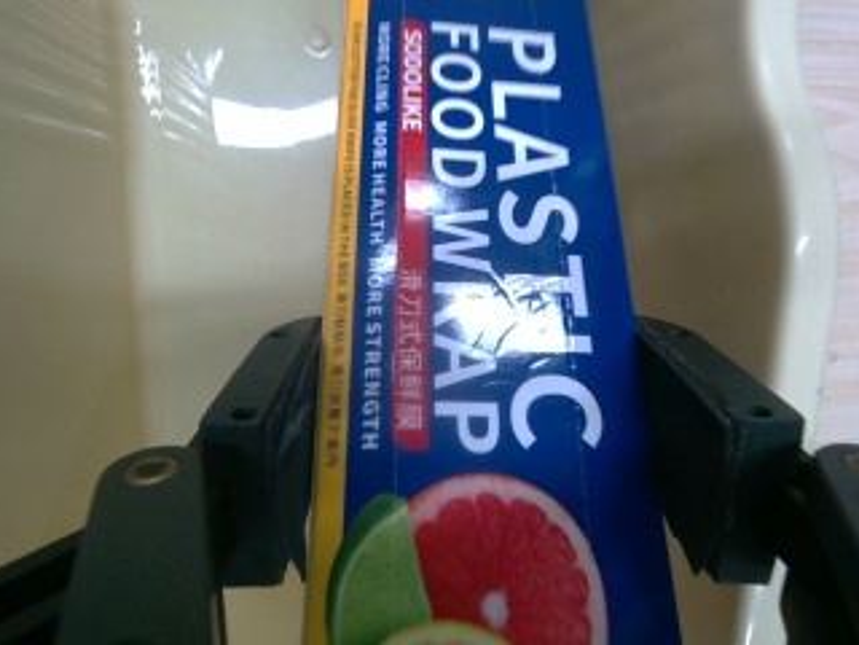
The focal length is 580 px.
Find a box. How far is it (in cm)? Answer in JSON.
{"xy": [487, 528], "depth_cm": 8.1}
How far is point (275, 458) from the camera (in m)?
0.07
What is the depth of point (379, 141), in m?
0.10
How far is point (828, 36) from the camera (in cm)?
24.3
